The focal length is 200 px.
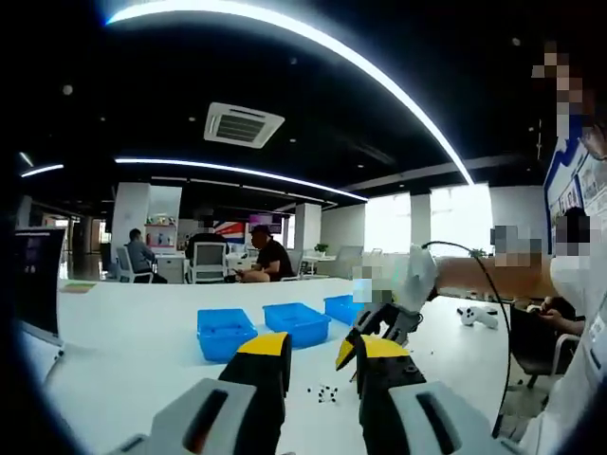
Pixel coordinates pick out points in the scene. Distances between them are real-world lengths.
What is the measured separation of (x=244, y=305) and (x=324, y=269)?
3.76m

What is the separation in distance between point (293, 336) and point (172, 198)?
4104 millimetres

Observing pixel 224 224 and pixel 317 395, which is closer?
pixel 317 395

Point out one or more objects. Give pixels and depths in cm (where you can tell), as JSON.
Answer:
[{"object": "white table", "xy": [143, 341]}, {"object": "white controller", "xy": [479, 314], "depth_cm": 44.0}]

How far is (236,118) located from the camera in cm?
188.8

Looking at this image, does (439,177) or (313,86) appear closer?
(313,86)

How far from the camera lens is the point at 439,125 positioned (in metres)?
2.07

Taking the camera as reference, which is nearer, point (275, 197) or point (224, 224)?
point (224, 224)

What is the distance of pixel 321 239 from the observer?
239.90 inches

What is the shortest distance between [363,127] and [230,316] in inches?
114.70

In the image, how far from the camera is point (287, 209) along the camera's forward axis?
19.549 feet

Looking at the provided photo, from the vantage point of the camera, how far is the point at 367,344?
0.10 metres

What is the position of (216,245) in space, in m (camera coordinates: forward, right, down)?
(2.362, -1.319, -0.013)

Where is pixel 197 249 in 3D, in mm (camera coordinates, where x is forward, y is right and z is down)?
(2195, -1520, 35)

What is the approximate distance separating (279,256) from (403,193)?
404.8 centimetres

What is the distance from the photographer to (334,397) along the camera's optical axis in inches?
9.37

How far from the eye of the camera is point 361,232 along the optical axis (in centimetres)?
550.0

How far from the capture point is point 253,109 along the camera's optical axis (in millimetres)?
1775
